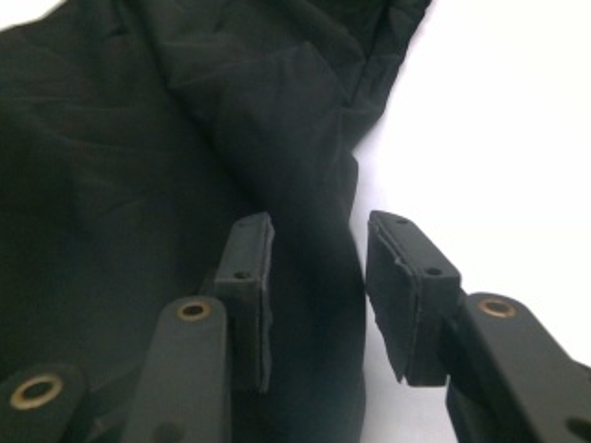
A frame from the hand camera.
**How far back from the lens is the spot at 313,368? In meters, please. Answer in JSON.**
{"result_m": 0.117}

**How do the spot at 403,54 and the spot at 440,316 compare, which is closer to the camera? Answer in JSON.**
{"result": "spot at 440,316"}

**depth from camera for the spot at 359,360
In meters, please. Answer in JSON.**
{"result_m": 0.114}

**From the viewpoint of this shot, is the spot at 248,143 under 0.4 m away? Answer in JSON.**
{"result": true}

**The spot at 359,360 from the spot at 403,54, distance? In meters, please. Answer in JSON.**
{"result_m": 0.171}

**I'm wondering how far the spot at 440,316 is from the spot at 213,167. In meters, please. Answer in JSON.**
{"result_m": 0.121}

